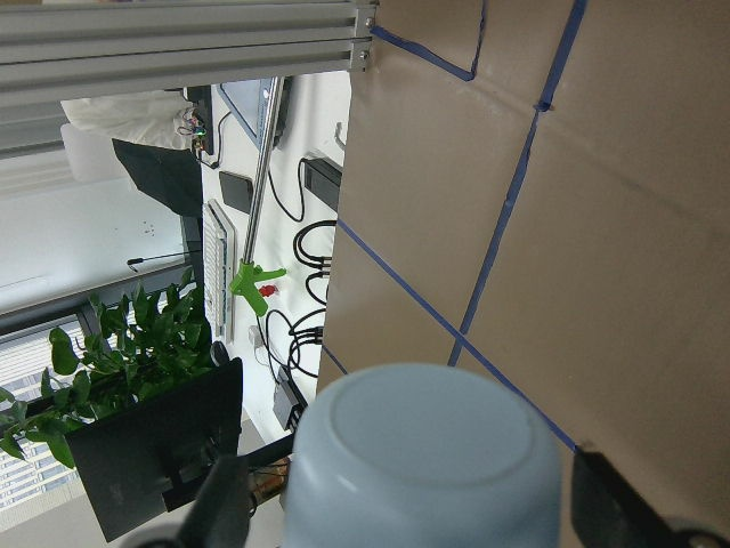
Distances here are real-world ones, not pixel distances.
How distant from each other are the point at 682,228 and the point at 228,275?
1.13 m

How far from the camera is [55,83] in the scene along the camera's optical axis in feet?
1.26

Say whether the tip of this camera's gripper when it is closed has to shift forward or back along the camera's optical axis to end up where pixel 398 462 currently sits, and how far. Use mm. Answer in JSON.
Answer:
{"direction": "back", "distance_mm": 59}

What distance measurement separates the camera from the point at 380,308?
677mm

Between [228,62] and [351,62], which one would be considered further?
[351,62]

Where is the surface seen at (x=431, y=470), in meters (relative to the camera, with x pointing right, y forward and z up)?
(0.012, 0.099, -0.037)

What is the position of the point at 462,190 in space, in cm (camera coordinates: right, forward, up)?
(8.9, 49.5, 7.8)

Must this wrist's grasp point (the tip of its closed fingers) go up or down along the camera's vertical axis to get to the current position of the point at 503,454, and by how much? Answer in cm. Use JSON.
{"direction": "up", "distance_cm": 2.2}

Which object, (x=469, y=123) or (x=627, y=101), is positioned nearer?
(x=627, y=101)

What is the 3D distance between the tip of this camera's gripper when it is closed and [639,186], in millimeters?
288

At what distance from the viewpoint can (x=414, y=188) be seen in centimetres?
55.2

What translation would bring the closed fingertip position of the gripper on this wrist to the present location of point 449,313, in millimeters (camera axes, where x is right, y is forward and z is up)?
(76, 404, 16)

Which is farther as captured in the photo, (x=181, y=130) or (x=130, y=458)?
(x=181, y=130)

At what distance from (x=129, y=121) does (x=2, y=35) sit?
3.929ft

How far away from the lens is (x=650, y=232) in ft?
1.19

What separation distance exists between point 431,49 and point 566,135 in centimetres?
15.7

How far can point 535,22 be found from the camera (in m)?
0.39

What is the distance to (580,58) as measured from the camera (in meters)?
0.37

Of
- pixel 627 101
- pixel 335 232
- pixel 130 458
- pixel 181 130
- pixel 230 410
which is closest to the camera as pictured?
pixel 627 101

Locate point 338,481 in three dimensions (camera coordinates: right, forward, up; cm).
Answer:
(-0.6, 10.1, -3.9)

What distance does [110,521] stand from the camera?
1.08 m

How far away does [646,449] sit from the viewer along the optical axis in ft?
1.36

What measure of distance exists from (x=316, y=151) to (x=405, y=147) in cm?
31.5

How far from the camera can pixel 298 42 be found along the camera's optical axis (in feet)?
1.58

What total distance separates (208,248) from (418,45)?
0.98 metres

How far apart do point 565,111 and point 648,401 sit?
0.23 m

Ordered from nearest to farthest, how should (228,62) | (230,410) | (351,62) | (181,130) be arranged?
(228,62)
(351,62)
(230,410)
(181,130)
